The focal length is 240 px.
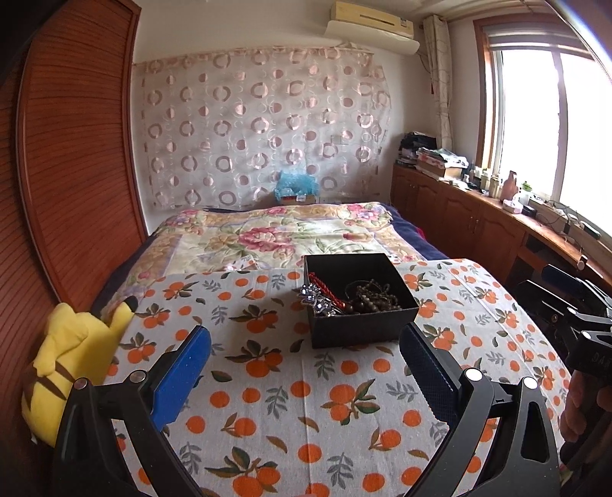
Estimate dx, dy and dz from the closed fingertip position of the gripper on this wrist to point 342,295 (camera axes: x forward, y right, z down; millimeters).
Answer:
(215, 55, 17)

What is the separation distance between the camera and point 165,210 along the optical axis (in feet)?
6.26

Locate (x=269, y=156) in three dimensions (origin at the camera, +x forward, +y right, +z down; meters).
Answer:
(1.904, -0.320, -0.903)

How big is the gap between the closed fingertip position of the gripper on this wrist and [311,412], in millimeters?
136

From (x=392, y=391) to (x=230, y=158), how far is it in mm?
2045

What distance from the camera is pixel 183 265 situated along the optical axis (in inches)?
34.38

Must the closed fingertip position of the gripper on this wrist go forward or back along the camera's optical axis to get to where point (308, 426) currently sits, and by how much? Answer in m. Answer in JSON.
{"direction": "forward", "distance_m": 0.055}

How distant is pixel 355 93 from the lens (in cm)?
168.2

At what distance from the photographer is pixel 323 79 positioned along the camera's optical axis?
62.56 inches

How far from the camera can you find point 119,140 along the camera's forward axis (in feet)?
2.48

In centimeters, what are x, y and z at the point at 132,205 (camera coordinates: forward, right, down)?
(96.7, -90.5, -28.5)

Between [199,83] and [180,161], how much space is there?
28.24 inches

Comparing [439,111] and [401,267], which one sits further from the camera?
[439,111]

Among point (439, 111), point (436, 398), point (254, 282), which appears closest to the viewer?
point (436, 398)

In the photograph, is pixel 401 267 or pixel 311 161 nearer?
pixel 401 267

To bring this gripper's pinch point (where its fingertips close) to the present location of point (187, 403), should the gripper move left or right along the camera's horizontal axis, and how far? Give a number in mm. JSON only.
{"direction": "left", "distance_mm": 125}

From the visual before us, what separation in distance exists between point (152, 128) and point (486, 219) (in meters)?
2.65

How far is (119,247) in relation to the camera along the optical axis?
84.1 centimetres

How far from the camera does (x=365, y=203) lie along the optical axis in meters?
1.54

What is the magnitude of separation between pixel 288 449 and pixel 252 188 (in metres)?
2.07

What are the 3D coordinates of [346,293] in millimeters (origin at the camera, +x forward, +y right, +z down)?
(341, 60, 49)

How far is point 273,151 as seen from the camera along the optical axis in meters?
1.89

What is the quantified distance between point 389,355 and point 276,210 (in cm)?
127.7

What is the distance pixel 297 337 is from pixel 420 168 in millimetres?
1986

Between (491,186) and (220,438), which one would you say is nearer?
(220,438)

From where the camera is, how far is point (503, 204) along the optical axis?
102.5cm

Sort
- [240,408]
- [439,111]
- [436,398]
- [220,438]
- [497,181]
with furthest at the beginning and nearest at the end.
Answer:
[439,111] → [497,181] → [240,408] → [220,438] → [436,398]
